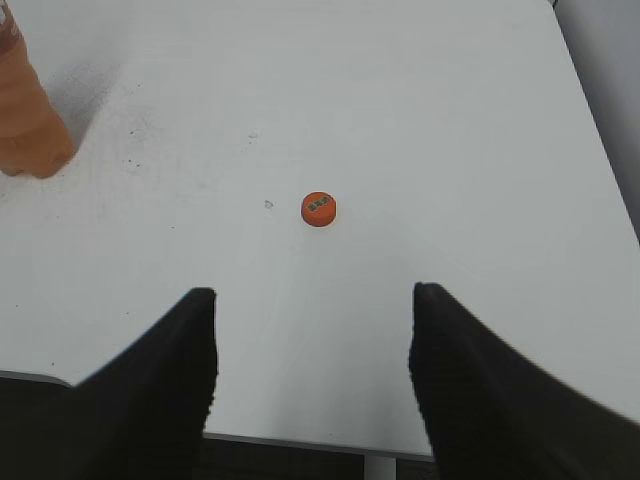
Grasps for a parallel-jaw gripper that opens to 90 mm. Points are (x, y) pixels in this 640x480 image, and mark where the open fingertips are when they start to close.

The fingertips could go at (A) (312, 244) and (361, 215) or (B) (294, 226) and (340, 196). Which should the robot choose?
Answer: B

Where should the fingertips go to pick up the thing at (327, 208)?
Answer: [[289, 208], [348, 214]]

